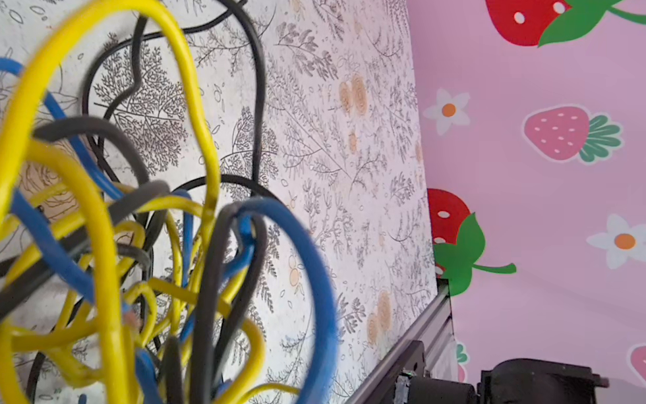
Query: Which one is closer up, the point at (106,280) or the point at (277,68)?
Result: The point at (106,280)
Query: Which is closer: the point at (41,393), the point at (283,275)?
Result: The point at (41,393)
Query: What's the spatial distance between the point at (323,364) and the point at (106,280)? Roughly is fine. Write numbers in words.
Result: Forty-three millimetres
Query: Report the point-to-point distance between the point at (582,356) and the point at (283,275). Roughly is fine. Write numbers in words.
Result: Five hundred fifty-three millimetres
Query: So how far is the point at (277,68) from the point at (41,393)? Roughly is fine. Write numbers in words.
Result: Two hundred forty-three millimetres
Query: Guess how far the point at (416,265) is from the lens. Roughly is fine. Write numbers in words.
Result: Six hundred six millimetres
